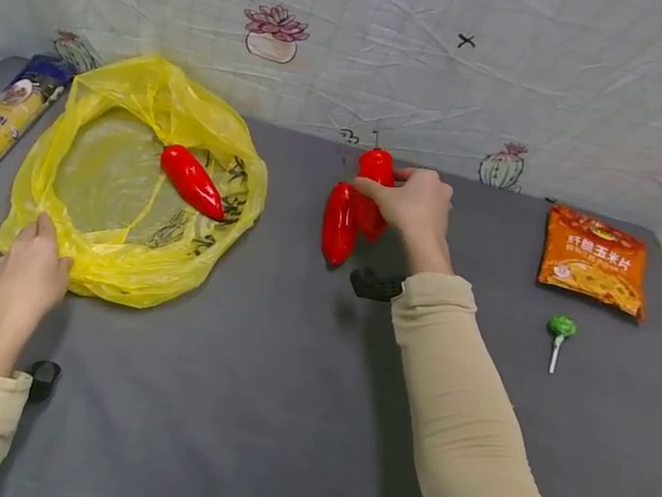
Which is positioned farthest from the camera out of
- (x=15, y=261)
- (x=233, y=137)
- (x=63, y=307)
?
(x=233, y=137)

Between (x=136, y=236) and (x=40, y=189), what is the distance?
13.0 cm

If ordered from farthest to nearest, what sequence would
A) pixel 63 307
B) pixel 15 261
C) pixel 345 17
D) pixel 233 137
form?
1. pixel 233 137
2. pixel 345 17
3. pixel 63 307
4. pixel 15 261

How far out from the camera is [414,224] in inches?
20.38

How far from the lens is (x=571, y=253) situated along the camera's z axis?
2.450 ft

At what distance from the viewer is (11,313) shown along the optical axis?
14.93 inches

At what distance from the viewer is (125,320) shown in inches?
20.72

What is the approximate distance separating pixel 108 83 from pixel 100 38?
0.267 ft

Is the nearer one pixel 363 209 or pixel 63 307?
pixel 63 307

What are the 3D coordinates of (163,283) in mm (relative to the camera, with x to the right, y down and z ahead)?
(-178, 43, 528)

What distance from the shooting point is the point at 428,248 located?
50.9 cm

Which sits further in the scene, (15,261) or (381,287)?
(381,287)

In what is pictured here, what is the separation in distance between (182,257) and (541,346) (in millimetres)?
442

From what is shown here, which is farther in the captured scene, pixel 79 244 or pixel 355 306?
pixel 355 306

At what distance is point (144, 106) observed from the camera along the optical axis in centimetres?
65.6

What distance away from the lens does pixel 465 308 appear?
1.579ft

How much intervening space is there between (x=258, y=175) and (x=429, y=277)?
249 mm

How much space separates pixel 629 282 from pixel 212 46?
25.25 inches

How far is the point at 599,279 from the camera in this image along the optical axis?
739 mm

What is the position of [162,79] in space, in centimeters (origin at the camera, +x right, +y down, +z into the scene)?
(-22.8, -25.7, 65.6)

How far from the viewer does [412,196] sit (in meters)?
0.537

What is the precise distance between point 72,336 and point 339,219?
34.8 centimetres

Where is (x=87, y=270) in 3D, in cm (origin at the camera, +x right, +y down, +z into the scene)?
(-25.7, 2.7, 50.6)
